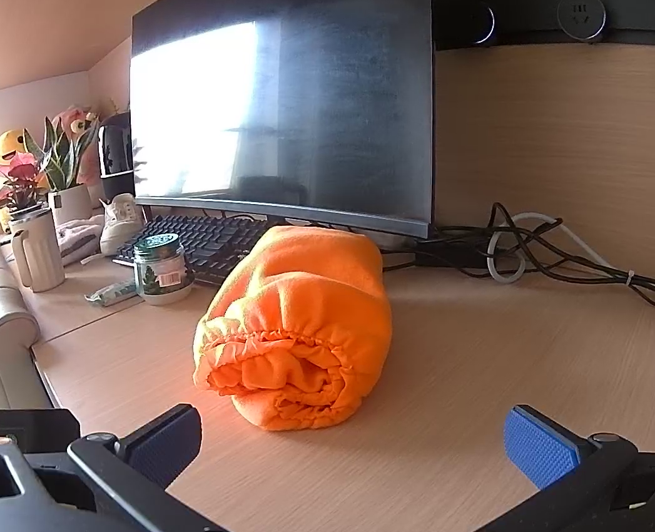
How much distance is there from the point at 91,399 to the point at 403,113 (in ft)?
1.399

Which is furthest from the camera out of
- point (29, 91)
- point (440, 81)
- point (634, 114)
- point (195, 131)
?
point (29, 91)

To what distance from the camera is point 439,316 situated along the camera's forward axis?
481 millimetres

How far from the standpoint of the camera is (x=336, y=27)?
51.7 cm

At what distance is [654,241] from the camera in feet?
1.496

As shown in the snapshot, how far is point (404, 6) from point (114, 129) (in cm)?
97.2

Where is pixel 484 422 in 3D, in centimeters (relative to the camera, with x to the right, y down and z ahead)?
(11.5, 11.4, 31.5)

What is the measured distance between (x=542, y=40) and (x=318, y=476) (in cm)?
54.2

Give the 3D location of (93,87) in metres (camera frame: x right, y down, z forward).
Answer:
(-0.920, -0.712, 1.576)

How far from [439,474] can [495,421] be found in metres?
0.069

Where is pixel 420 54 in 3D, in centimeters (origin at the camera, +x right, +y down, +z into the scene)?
(9.3, -22.1, 44.3)

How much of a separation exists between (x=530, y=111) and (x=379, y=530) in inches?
20.24

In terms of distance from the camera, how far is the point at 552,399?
32.4cm

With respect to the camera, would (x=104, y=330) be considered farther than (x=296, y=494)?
Yes

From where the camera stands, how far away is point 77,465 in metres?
0.075

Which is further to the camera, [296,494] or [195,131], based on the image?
[195,131]

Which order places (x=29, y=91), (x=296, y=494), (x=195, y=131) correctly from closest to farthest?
(x=296, y=494), (x=195, y=131), (x=29, y=91)

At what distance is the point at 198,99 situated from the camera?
0.749 m

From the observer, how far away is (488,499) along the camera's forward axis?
0.244 metres

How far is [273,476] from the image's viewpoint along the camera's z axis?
288mm

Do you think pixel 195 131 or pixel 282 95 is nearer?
pixel 282 95

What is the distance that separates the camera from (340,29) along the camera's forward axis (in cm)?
51.1

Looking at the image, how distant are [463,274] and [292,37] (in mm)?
387
